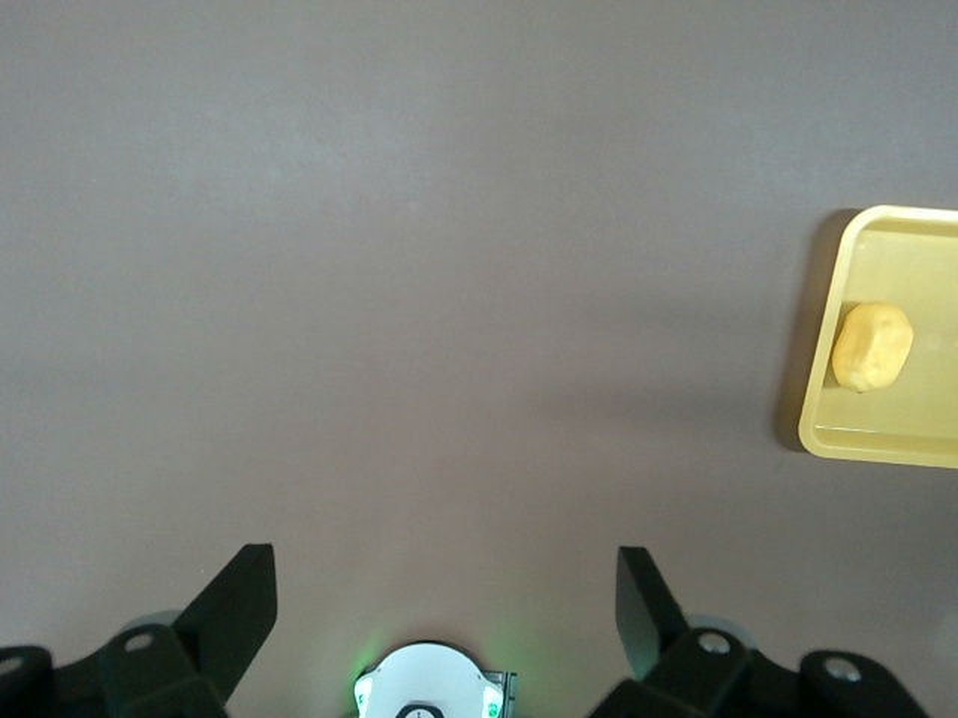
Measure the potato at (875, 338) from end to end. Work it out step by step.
Real span ≈ 9.4 cm
Edge pixels: (854, 391), (890, 304)
Span in the image = √((890 - 854)² + (391 - 304)²) = 94 px
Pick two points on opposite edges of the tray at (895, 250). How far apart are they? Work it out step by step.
Real span ≈ 26.8 cm
Edge pixels: (877, 461), (896, 206)
Span in the image = √((896 - 877)² + (461 - 206)²) = 256 px
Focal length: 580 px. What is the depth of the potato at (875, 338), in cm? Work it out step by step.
Distance from the camera = focal length · real span / span in the image = 580 · 9.4 / 94 = 58.0 cm
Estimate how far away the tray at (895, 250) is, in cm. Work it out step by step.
Distance from the camera = focal length · real span / span in the image = 580 · 26.8 / 256 = 60.7 cm
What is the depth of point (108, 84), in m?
0.584
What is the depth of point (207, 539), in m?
0.708
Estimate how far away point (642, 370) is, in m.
0.630
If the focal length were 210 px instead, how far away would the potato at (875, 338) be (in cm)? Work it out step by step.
Distance from the camera = focal length · real span / span in the image = 210 · 9.4 / 94 = 21.0 cm
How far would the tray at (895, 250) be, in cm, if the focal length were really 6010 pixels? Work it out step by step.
Distance from the camera = focal length · real span / span in the image = 6010 · 26.8 / 256 = 629.2 cm
